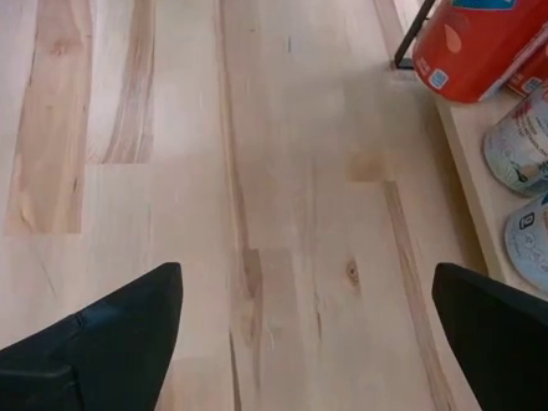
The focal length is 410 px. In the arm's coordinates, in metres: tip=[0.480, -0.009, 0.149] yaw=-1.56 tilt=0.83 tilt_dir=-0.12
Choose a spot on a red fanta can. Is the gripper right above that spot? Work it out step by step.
Red fanta can: at (488, 30)
Where the gripper would land: (264, 356)
Gap right in the picture ≈ 0.118 m
Gap up in the picture ≈ 0.169 m
Picture right, in the arm's axes = (cos(yaw), sin(yaw)) = (cos(-1.56), sin(-1.56)) = (0.011, -1.000)
Picture up, in the arm's axes = (-sin(yaw), cos(yaw)) = (1.000, 0.011)
Move = gap right × picture right + gap up × picture up = 0.118 × (0.011, -1.000) + 0.169 × (1.000, 0.011) = (0.170, -0.116) m
Goal = tip + move = (0.480, -0.009) + (0.170, -0.116) = (0.650, -0.125) m
Distance to move = √(0.170² + (-0.116)²) = 0.206 m
Lined up (within 0.02 m)? 0.206 ≥ 0.02, so no
